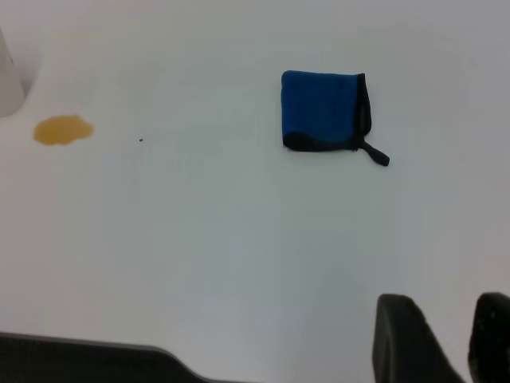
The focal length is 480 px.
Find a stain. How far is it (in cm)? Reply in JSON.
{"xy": [63, 130], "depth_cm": 59.5}
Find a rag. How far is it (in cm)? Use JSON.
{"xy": [321, 108], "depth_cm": 60.0}
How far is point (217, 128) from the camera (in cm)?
60.1
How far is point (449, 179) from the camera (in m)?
0.565
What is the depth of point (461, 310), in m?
0.484
